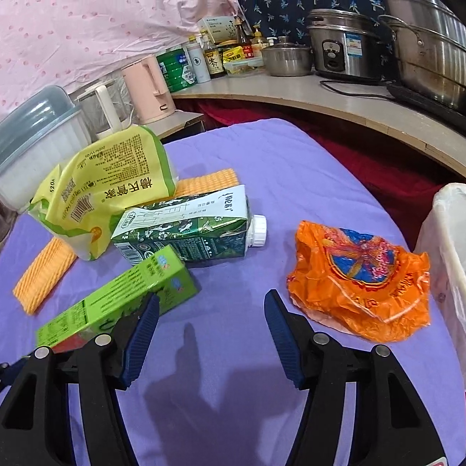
As seen in the frame, should the covered white dish tub located at (32, 151) be carried up or down to reach the green box located at (118, 298)?
=> Down.
Is the crumpled orange plastic bag located at (361, 283) to the left or right of the milk carton located at (189, 229) in the image?
=> Right.
Work out the camera-relative left/right, up/down and forward/back move that takes the crumpled orange plastic bag located at (361, 283) to the spot where the green box located at (118, 298) is. In centimeters, please.
=> Left by 17.3 cm, down by 1.0 cm, forward by 1.5 cm.
If the robot picked up the green box located at (118, 298), would it need to carry it left or right to reach the covered white dish tub located at (32, 151)?
=> Left.
compared to the covered white dish tub located at (32, 151), is the crumpled orange plastic bag located at (361, 283) closer to or farther from the camera?
=> Closer.
Does sliding the milk carton located at (189, 229) across to the covered white dish tub located at (32, 151) bring it closer to the camera or take it farther from the camera?
=> Farther.
